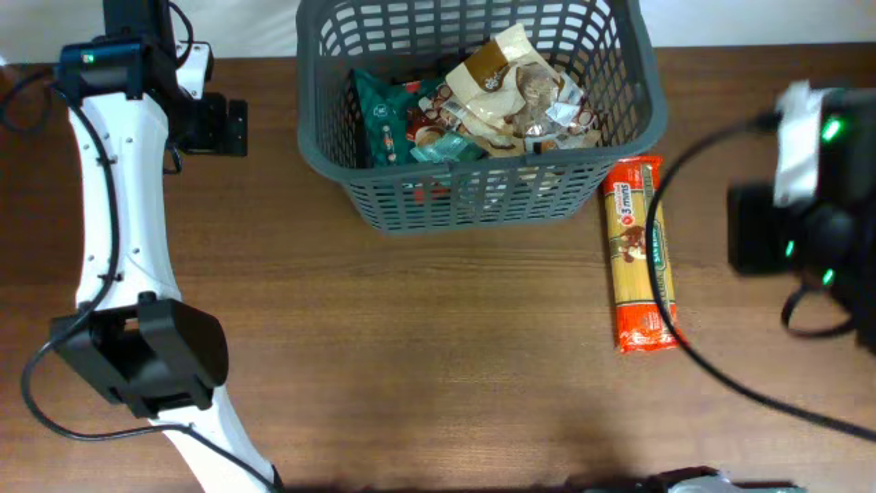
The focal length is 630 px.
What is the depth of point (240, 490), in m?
0.640
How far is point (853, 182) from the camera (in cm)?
34.8
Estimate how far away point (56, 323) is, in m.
0.460
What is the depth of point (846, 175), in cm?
35.0
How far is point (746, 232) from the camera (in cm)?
46.3
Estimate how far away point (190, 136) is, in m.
0.687
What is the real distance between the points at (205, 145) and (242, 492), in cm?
37.5
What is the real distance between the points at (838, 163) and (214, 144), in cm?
59.6
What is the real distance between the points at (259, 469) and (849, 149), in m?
0.606
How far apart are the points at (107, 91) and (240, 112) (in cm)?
22.9
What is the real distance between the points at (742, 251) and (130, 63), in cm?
50.9
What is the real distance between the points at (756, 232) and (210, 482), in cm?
54.6
